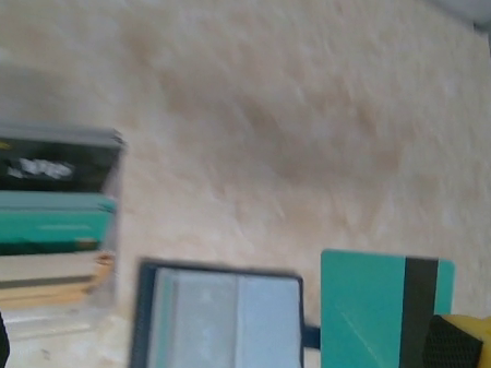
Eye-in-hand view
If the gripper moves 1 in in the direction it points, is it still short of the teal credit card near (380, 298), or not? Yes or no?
yes

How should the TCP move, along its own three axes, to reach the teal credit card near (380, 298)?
right: 7.2 cm / down: 5.8 cm / forward: 7.6 cm

